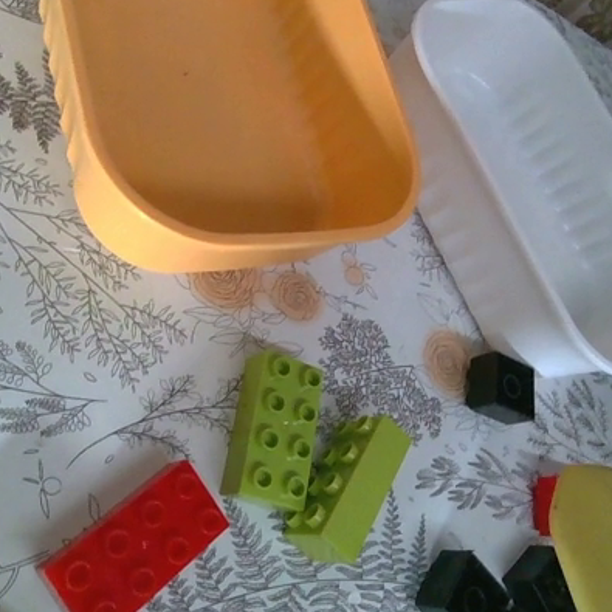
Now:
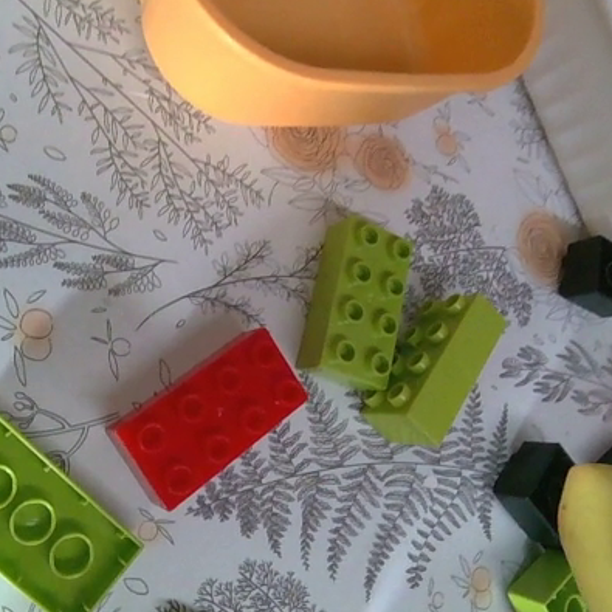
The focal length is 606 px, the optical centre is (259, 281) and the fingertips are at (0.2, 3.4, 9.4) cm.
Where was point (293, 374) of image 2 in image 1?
[215, 502]
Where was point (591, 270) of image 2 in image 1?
[490, 383]
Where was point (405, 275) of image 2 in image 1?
[317, 400]
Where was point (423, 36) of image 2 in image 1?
[327, 183]
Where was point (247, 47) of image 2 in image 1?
[162, 223]
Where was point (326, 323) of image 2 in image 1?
[244, 451]
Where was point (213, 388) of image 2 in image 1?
[138, 522]
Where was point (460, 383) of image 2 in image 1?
[371, 501]
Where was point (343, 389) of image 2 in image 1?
[265, 511]
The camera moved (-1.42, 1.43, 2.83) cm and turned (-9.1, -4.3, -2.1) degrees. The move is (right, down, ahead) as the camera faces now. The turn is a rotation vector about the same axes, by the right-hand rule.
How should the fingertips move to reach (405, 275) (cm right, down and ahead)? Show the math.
In image 1: (317, 400)
Lens distortion: small
With the camera's turn undone = (317, 400) rotated by (9.1, 4.3, 2.1) degrees = (359, 306)
Shift in x = 359 - 405 = -46 px
Pixels from centre = 359 - 259 = 100 px
Depth = (focal length * move right - pixels from centre * move ahead) / shift = (606 * (-1.42) - 100 * 2.83) / (-46) = (-860.52 - 283) / (-46) = -1143.52 / (-46) = 24.9 cm
Right of the camera = (x - centre x) * depth / focal length = (405 - 259) * 24.9 / 606 = 6.0 cm
Down from the camera = (y - centre y) * depth / focal length = (275 - 281) * 24.9 / 606 = -0.2 cm
From the fingertips = (right, down, depth) - fingertips = (6.0, -0.2, 24.9) - (0.2, 3.4, 9.4) = (5.8, -3.6, 15.5) cm
Would the fingertips close on that exact spot? no
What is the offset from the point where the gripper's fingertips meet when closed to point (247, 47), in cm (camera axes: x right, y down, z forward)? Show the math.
In image 1: (162, 223)
Lens distortion: small
With the camera's turn undone = (162, 223) rotated by (9.1, 4.3, 2.1) degrees = (210, 122)
Shift in y = 122 - 47 = 75 px
Pixels from centre = 122 - 281 = -159 px
Depth = (focal length * move down - pixels from centre * move ahead) / shift = (606 * 1.43 - (-159) * 2.83) / 75 = (866.58 - (-449.97)) / 75 = 1316.55 / 75 = 17.6 cm
Right of the camera = (x - centre x) * depth / focal length = (247 - 259) * 17.6 / 606 = -0.3 cm
Down from the camera = (y - centre y) * depth / focal length = (47 - 281) * 17.6 / 606 = -6.8 cm
From the fingertips = (right, down, depth) - fingertips = (-0.3, -6.8, 17.6) - (0.2, 3.4, 9.4) = (-0.5, -10.2, 8.2) cm
Would the fingertips close on that exact spot? no
